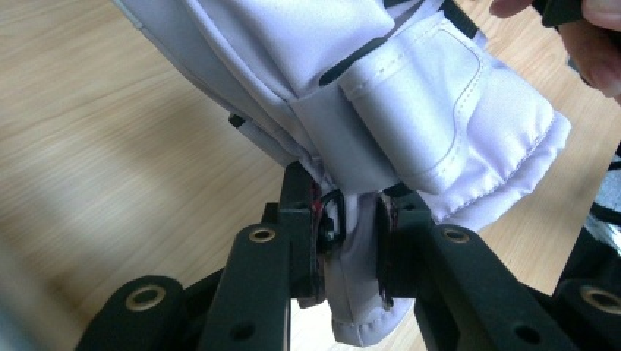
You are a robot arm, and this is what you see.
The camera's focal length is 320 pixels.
[request] From this vantage point, how far off is the small black buckle at pixel (333, 215)? Answer in a sentence.
[reply] The range from the camera to the small black buckle at pixel (333, 215) is 9.0 cm.
[request] how far away is the spot at (444, 319) from the camera in this shot
Answer in a sentence.
[reply] From where the picture was taken, the spot at (444, 319) is about 6.8 cm away.
[request] what is the distance from camera to the spot at (88, 293) minus the distance to the cuff fabric at pixel (358, 247)
Answer in a sentence.
[reply] The depth offset of the spot at (88, 293) relative to the cuff fabric at pixel (358, 247) is 7.7 cm.
[request] Tell me the distance from the viewpoint to the spot at (325, 21). Answer in a sentence.
[reply] Seen from the camera, the spot at (325, 21) lies at a depth of 6.8 cm.
[request] depth from camera for the spot at (53, 129)
Answer in a sentence.
[reply] Measured from the camera, the spot at (53, 129) is 19.0 cm away.
[request] What's the camera's distance to the spot at (371, 204)? Answer in a sentence.
[reply] Measured from the camera, the spot at (371, 204) is 9.0 cm away.
